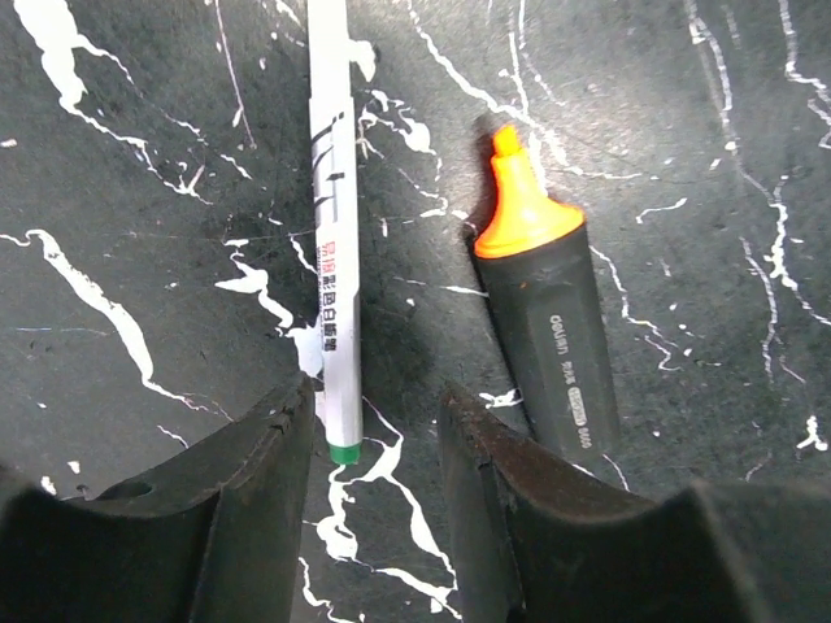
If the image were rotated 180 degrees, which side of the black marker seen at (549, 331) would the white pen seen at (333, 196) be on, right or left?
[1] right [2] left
1
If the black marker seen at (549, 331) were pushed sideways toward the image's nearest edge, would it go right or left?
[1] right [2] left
1
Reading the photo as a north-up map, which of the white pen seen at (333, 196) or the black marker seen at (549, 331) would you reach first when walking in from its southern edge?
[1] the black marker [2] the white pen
1
